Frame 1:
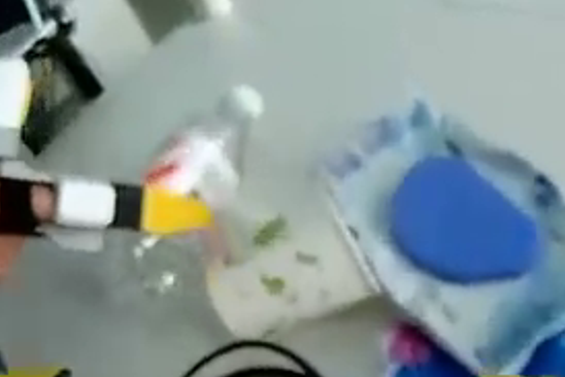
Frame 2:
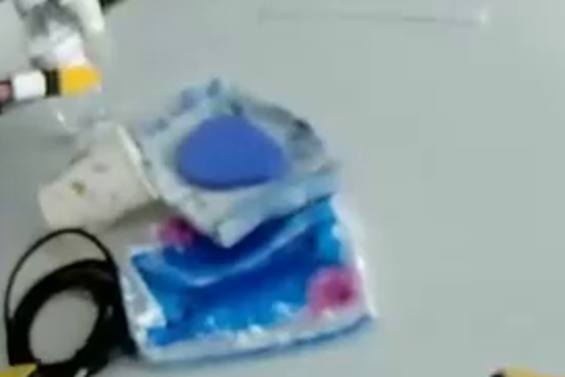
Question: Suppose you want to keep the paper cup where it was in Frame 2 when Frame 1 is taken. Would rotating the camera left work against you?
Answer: yes

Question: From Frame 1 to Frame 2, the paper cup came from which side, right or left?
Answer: right

